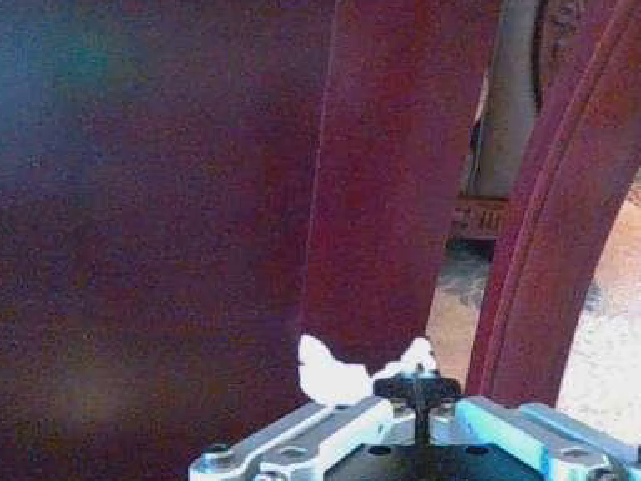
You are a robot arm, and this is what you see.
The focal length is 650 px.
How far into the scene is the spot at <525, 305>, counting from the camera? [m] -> ~0.419 metres
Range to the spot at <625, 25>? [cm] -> ~31.6 centimetres
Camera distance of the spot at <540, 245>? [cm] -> ~40.0 centimetres
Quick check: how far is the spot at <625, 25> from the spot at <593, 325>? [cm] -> ~92.0 centimetres
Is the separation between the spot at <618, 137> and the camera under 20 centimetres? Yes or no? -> No
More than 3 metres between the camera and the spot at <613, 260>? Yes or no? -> No
